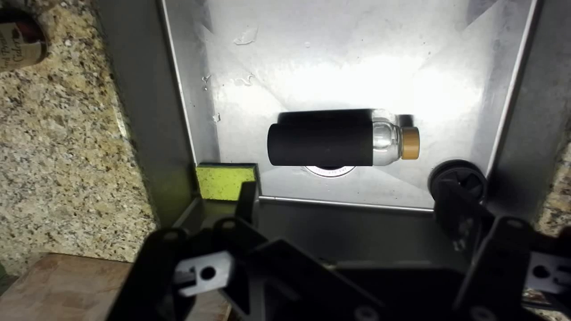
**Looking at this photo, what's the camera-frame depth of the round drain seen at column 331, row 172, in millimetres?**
about 611 millimetres

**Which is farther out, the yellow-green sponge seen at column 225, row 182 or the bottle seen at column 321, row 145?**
the yellow-green sponge

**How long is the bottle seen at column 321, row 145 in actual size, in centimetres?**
about 23.4 centimetres

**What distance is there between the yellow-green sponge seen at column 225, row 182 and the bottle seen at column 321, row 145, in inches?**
about 9.5 inches

